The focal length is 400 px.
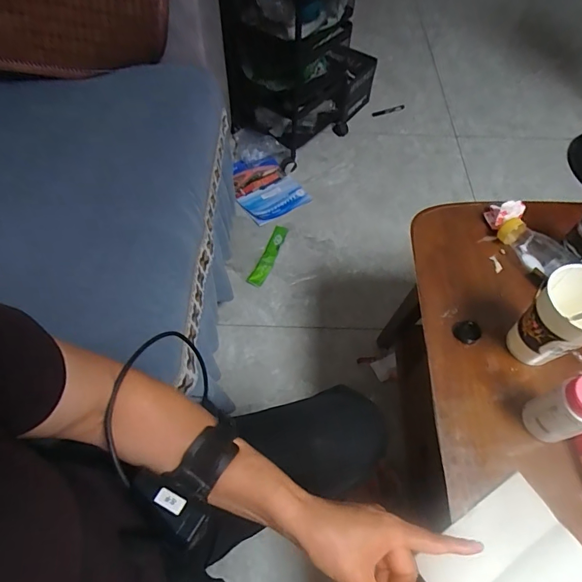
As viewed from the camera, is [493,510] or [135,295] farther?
[135,295]

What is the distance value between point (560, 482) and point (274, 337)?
2.241 ft

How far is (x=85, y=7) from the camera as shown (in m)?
0.809

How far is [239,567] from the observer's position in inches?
30.87

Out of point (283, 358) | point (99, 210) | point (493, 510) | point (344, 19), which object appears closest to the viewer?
point (493, 510)

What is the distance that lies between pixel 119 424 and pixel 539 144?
1.524 meters

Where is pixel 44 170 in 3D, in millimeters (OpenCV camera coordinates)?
(-508, -248, 832)

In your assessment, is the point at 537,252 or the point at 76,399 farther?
the point at 537,252

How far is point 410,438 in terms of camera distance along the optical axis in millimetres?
899

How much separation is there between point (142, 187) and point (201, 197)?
0.379 feet

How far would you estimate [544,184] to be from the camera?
1385mm

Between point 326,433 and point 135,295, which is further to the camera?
point 135,295

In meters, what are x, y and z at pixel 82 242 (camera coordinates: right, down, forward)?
(-0.384, -0.089, 0.742)

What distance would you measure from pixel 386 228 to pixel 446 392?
789 millimetres

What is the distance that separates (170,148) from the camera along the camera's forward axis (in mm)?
785

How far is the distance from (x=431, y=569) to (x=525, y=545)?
105 millimetres

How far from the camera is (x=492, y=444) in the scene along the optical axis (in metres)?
0.490

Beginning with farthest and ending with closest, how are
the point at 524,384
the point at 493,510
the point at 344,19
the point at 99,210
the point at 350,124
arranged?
the point at 350,124, the point at 344,19, the point at 99,210, the point at 524,384, the point at 493,510

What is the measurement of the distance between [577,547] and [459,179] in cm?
113.0

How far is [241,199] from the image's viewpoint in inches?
50.53

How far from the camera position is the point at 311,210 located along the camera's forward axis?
127.7 centimetres

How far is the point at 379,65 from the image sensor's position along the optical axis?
1564 mm

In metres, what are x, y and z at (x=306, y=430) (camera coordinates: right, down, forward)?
(0.018, 0.162, 0.469)
